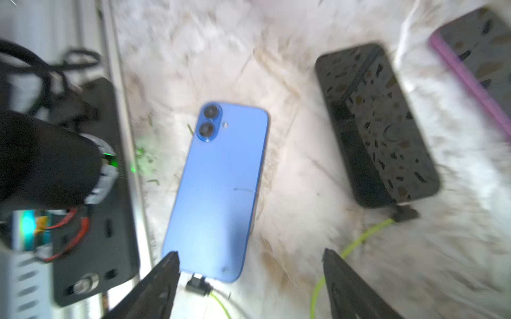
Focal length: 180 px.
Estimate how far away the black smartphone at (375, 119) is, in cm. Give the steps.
Actual span ≈ 14.5 cm
Edge pixels: (353, 47), (401, 203)
Apparent span = √((401 - 353)² + (203 - 47)²) = 163 px
Distance from the camera = focal length · actual span / apparent span = 180 · 14.5 / 163 = 16.0 cm
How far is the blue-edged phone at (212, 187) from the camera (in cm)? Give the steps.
Actual span ≈ 7.0 cm
Edge pixels: (181, 180), (255, 198)
Apparent span = √((255 - 181)² + (198 - 180)²) = 76 px
Distance from the camera = focal length · actual span / apparent span = 180 · 7.0 / 76 = 16.6 cm
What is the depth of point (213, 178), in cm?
16.4
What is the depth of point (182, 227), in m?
0.158
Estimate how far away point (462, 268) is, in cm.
13.9
